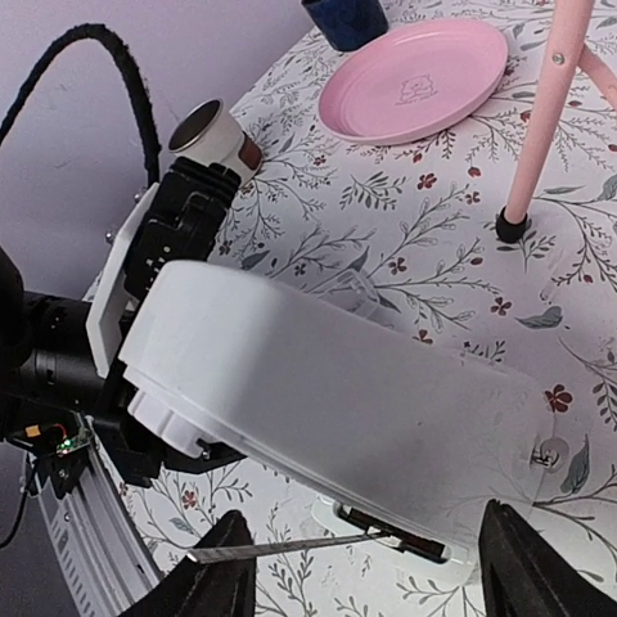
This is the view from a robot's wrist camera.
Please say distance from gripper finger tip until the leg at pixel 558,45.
Estimated at 16.5 cm.
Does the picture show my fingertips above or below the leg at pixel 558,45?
In the picture, the fingertips are below the leg at pixel 558,45.
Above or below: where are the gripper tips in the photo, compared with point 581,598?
In the photo, the gripper tips are above point 581,598.
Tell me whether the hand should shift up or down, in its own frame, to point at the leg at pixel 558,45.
It's up.
